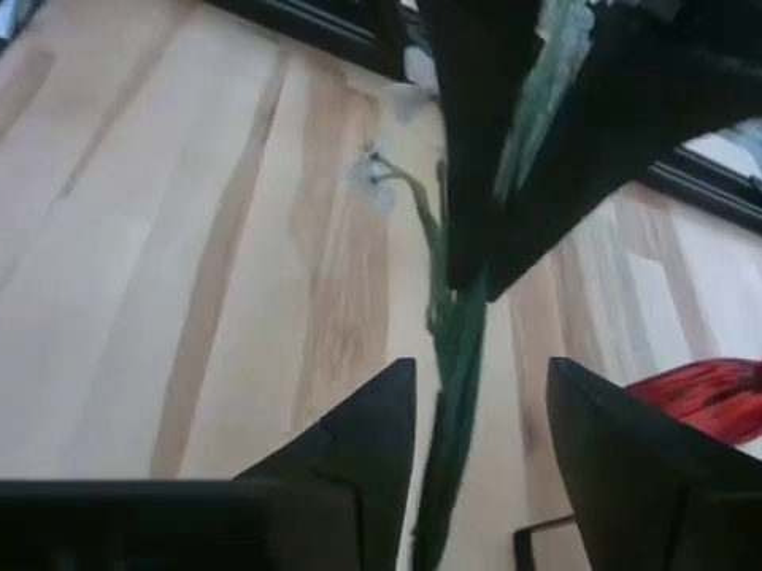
1. Is the fingertip distance to the pale-blossomed spray at x=386, y=165 shorter than 10cm? Answer in JSON.
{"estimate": false}
